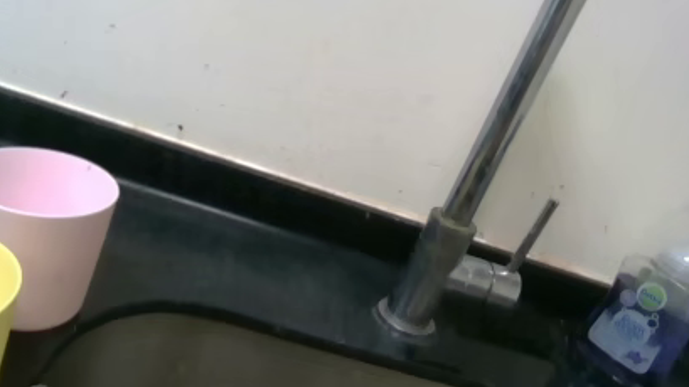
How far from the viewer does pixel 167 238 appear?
41.8cm

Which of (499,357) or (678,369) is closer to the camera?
(499,357)

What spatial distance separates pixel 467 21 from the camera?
1.455 feet

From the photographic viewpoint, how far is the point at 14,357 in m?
0.28

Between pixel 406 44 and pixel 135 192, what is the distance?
255mm

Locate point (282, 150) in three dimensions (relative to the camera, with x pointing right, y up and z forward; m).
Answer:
(-0.054, 0.036, 0.477)

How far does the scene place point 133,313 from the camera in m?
0.34

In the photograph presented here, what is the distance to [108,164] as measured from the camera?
460mm

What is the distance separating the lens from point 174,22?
17.19 inches

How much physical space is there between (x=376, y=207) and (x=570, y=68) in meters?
0.20

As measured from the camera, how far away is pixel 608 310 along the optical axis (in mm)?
467

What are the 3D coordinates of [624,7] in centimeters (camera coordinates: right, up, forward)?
(21.6, 14.3, 44.3)

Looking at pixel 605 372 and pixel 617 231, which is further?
pixel 617 231

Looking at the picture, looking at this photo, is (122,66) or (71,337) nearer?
(71,337)

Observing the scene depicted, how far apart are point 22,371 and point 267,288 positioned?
0.17 metres

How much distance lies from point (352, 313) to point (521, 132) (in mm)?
212

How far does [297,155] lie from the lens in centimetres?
47.9

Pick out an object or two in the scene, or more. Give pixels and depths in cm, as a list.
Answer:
- pink cup [41,229]: 27.2 cm
- tap [502,115]: 37.1 cm
- soap bottle [651,317]: 43.9 cm
